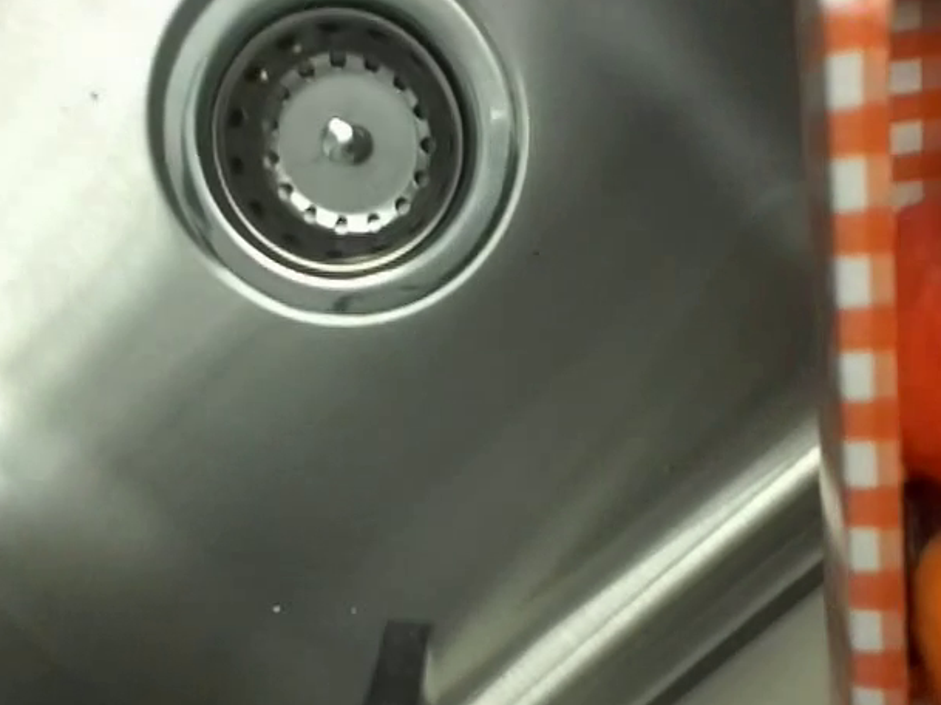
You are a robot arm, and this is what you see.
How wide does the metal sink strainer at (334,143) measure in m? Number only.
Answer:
0.084
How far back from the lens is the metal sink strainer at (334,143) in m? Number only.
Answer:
0.377
